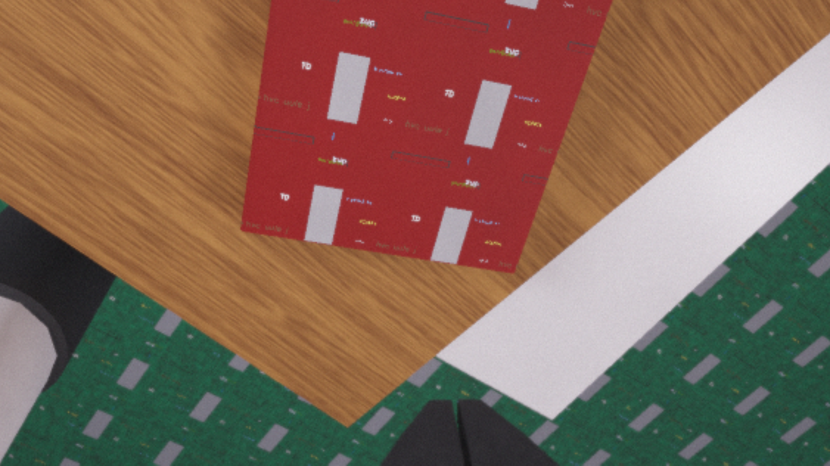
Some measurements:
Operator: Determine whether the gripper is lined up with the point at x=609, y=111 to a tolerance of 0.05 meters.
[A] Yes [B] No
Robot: B
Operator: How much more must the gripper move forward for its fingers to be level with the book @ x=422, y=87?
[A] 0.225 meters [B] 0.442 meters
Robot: A
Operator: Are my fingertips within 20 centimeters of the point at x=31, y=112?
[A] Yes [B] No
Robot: B
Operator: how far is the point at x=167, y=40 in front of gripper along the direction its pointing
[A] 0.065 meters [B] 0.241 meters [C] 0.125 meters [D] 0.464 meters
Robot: B
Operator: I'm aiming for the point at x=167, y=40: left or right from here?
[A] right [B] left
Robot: B
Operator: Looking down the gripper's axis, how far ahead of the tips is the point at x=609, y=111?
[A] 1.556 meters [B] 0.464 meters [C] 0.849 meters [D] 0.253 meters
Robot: D
